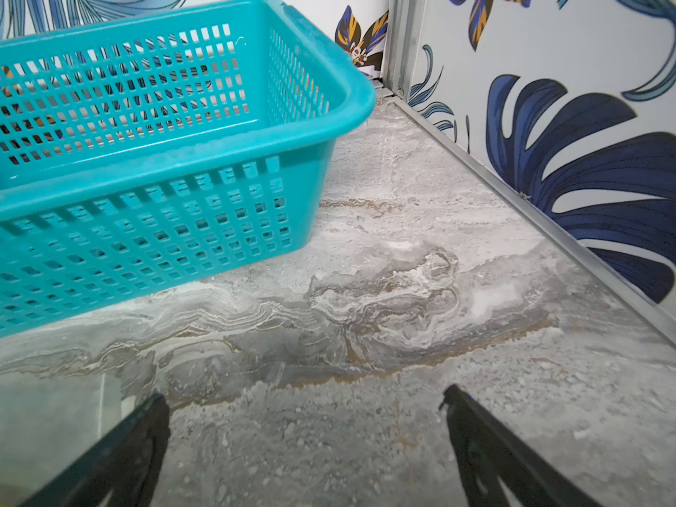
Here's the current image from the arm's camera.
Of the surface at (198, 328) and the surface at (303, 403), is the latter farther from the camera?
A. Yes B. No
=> B
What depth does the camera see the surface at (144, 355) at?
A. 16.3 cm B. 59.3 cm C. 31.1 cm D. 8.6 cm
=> A
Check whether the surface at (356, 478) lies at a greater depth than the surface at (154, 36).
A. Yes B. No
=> B
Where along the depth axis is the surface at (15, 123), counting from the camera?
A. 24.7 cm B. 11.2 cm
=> A
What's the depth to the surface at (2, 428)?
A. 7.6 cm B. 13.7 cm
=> B
